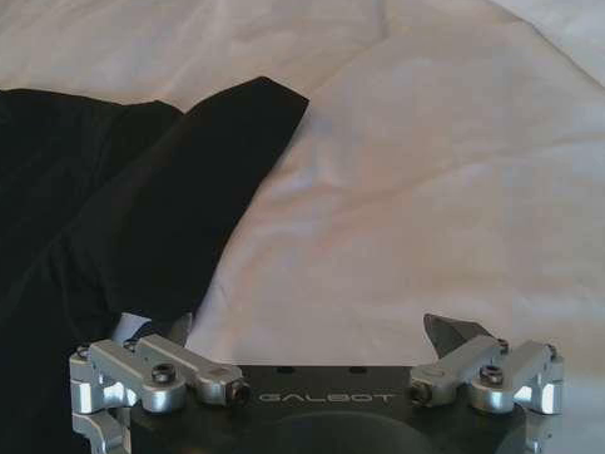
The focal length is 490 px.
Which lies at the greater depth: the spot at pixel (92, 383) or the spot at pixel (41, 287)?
The spot at pixel (41, 287).
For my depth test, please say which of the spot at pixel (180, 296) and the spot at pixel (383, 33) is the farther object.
The spot at pixel (383, 33).
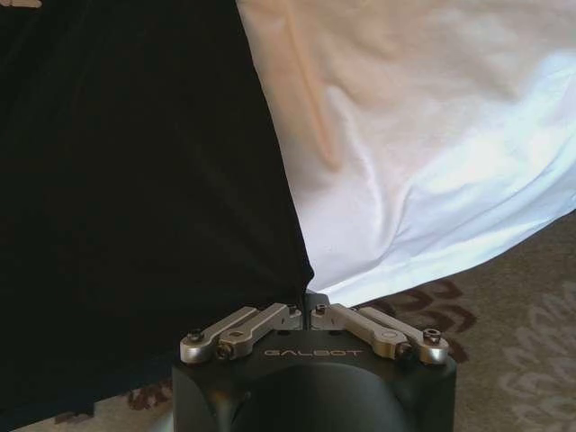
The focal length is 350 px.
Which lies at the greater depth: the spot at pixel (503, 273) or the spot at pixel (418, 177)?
The spot at pixel (503, 273).
